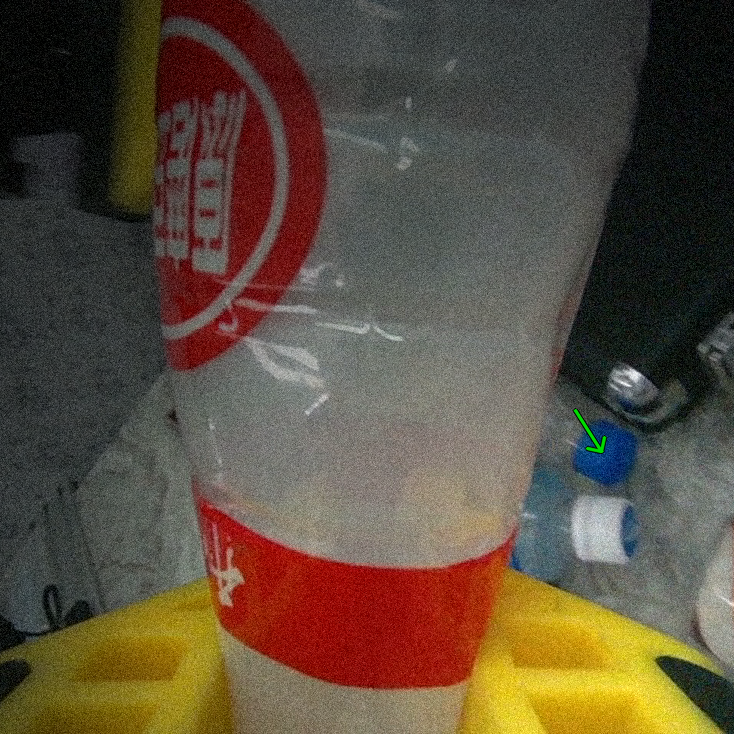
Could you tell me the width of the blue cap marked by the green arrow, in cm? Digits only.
3.3
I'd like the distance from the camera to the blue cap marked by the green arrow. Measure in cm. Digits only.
29.9
